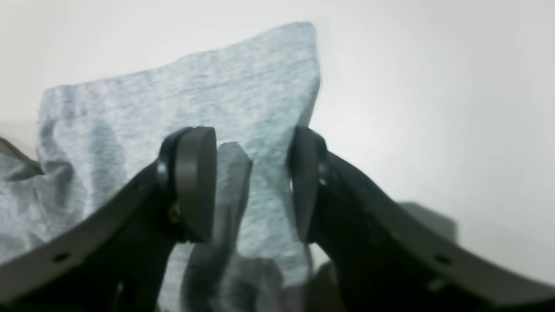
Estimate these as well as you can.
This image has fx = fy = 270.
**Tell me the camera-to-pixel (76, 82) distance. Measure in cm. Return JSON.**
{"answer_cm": 15.4}

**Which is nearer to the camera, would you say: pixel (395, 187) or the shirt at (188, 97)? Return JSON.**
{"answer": "pixel (395, 187)"}

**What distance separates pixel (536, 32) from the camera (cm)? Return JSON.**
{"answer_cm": 9.6}

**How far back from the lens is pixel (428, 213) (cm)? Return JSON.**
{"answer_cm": 10.2}

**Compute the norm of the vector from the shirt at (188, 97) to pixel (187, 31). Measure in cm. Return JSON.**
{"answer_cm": 3.5}

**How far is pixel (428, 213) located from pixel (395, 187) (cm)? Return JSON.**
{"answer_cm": 1.4}

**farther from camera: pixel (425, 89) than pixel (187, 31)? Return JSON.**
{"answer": false}

